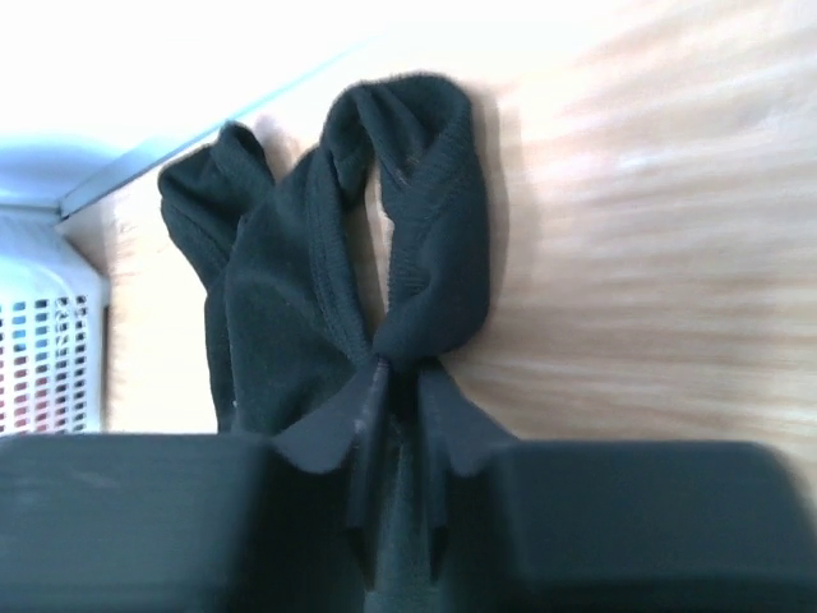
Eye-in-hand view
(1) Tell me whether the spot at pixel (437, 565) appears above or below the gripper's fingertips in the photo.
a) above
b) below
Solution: b
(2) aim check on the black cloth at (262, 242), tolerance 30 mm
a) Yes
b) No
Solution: b
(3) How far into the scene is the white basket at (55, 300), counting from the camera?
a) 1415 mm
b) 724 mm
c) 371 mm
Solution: c
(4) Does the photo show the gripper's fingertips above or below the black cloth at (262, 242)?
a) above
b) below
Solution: b
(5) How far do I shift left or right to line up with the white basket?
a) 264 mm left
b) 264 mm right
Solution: a
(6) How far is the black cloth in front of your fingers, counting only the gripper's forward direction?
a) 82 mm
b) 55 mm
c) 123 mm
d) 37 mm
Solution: b
